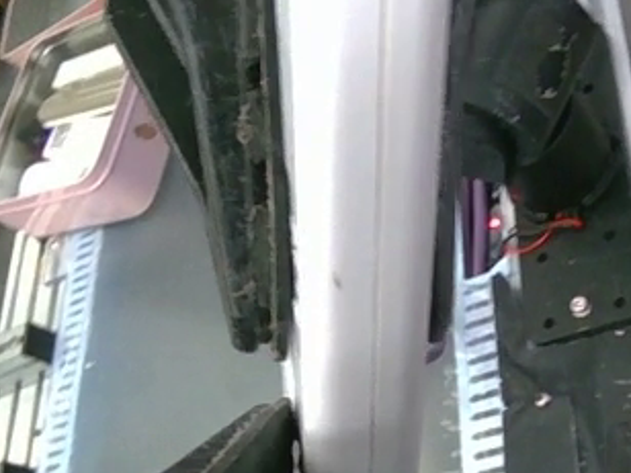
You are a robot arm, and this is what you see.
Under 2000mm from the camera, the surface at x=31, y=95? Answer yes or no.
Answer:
yes
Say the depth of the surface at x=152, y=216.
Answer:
approx. 75.5cm
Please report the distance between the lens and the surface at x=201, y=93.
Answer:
approx. 12.0cm
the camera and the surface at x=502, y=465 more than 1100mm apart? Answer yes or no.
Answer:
no
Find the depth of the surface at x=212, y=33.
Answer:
approx. 11.9cm
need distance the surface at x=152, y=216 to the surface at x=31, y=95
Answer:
approx. 21.6cm
